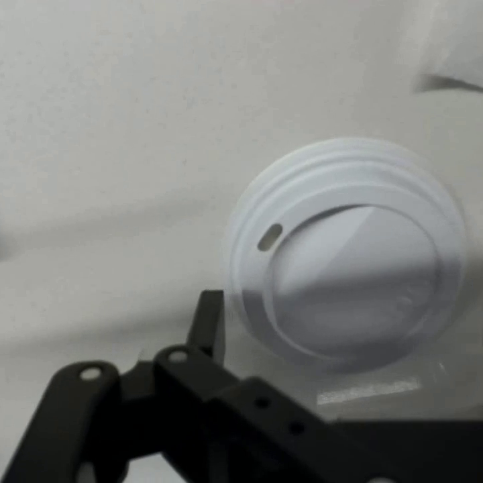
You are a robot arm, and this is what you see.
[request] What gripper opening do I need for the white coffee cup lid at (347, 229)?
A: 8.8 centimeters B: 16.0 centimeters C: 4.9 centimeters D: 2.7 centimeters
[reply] A
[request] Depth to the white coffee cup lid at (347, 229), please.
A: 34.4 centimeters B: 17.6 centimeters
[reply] B
